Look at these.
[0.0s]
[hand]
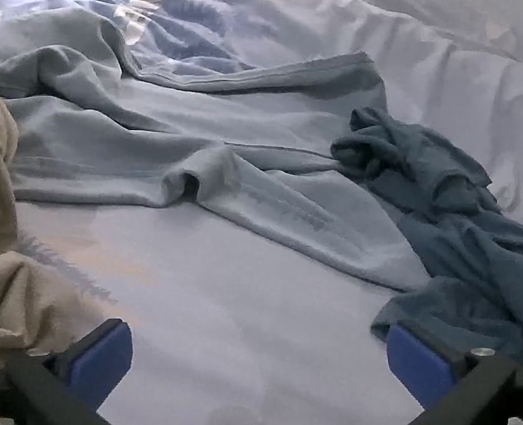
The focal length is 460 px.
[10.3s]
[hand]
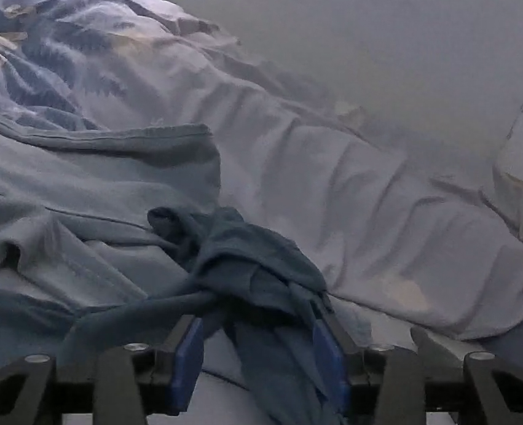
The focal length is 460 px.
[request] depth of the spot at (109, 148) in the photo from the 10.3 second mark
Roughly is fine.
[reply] Maybe 54 cm.
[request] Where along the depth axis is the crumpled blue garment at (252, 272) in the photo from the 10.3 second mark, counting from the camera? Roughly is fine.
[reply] About 37 cm.
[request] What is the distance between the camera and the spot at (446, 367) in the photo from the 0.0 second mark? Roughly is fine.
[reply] Depth: 11 cm.
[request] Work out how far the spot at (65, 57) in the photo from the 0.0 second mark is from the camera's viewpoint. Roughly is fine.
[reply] Maybe 36 cm.
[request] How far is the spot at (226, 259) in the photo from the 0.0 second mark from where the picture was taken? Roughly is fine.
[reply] 29 cm or so.
